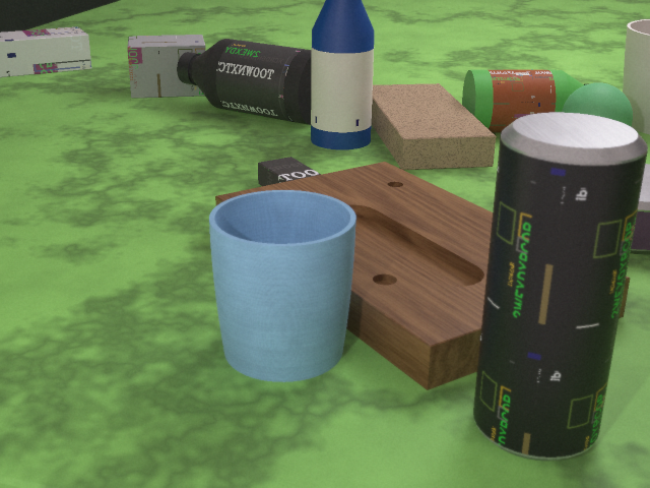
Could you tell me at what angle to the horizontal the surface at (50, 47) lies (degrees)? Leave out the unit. 90
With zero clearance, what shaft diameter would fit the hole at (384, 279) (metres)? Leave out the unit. 0.013
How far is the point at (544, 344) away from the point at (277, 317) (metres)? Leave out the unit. 0.120
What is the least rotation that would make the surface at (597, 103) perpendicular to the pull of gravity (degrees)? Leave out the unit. 50
